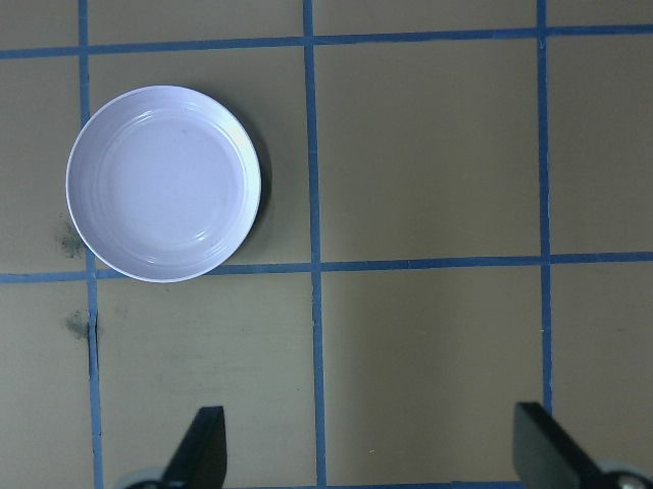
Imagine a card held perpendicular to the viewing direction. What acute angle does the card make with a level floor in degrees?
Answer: 2
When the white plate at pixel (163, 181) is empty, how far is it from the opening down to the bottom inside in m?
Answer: 0.02
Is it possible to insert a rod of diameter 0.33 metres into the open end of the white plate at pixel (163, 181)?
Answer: No.
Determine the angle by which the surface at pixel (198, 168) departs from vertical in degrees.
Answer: 89
